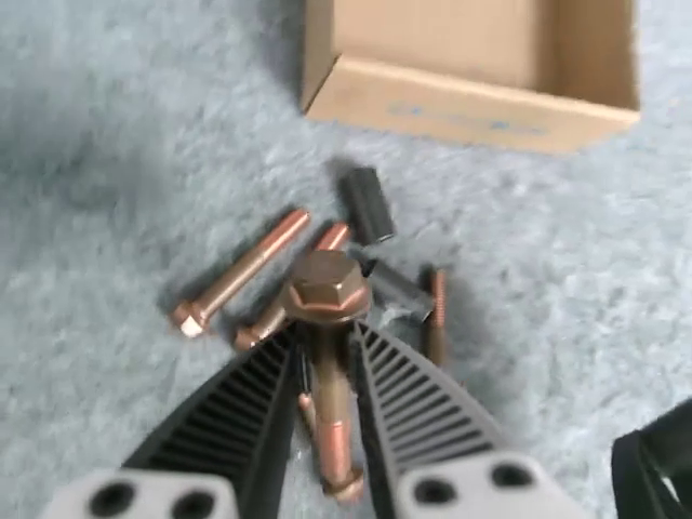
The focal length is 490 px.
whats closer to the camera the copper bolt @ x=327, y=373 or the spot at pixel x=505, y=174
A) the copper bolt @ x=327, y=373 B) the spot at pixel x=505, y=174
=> A
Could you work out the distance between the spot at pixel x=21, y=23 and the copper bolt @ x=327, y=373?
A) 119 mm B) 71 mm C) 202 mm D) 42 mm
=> C
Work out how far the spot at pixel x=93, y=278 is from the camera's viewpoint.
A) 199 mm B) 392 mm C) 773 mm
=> A
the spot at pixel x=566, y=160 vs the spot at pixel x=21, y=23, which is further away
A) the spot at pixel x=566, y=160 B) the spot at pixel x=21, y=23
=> A
